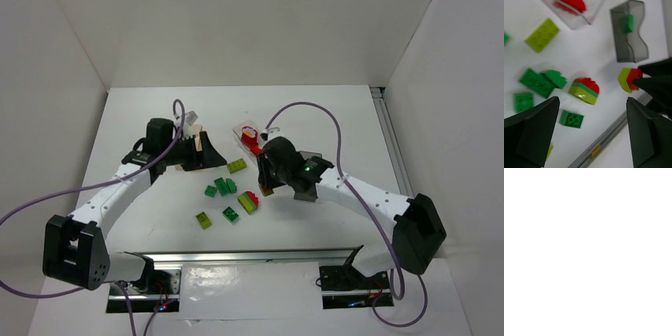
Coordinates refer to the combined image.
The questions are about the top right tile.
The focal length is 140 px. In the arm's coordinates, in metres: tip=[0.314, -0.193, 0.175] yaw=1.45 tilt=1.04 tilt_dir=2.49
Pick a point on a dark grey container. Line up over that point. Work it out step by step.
Dark grey container: at (628, 35)
Where the gripper would land: (541, 90)
Gap right in the image ≈ 0.280 m
Gap up in the image ≈ 0.167 m
Image right, in the arm's axes = (cos(yaw), sin(yaw)) = (cos(1.45), sin(1.45)) = (0.121, 0.993)
Image up, in the arm's axes = (-sin(yaw), cos(yaw)) = (-0.993, 0.121)
Move = gap right × image right + gap up × image up = 0.280 × (0.121, 0.993) + 0.167 × (-0.993, 0.121) = (-0.132, 0.298) m
Target = tip + move = (0.314, -0.193) + (-0.132, 0.298) = (0.182, 0.105) m
Distance to move = √((-0.132)² + 0.298²) = 0.326 m
Lined up before moving (within 0.02 m)? 0.326 ≥ 0.02, so no
